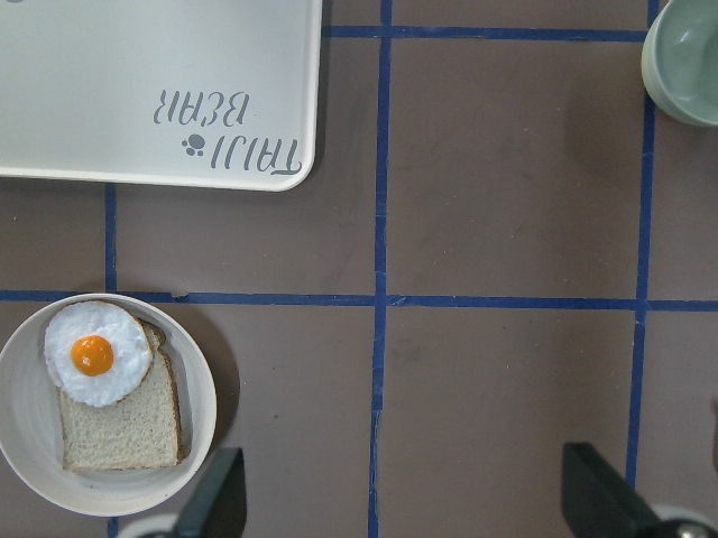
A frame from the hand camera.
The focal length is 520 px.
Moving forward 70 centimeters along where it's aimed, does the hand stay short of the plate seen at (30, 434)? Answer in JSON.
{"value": false}
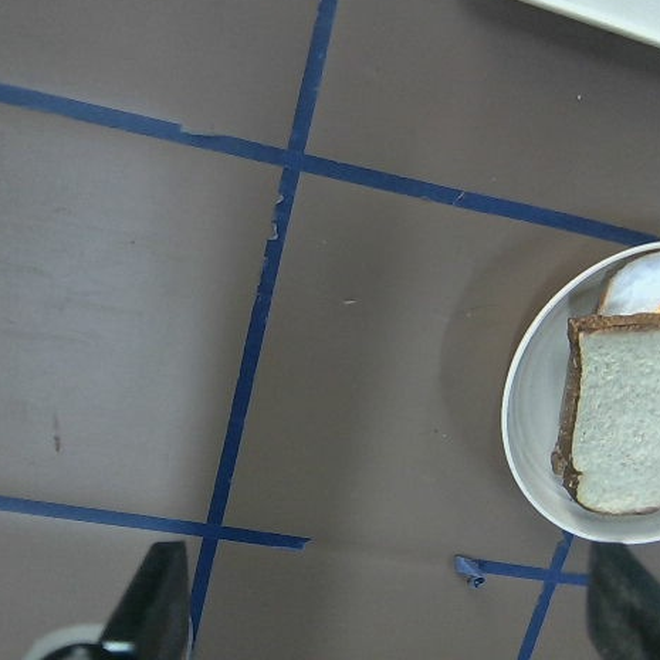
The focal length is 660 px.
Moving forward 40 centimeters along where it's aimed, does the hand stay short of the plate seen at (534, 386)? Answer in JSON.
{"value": false}
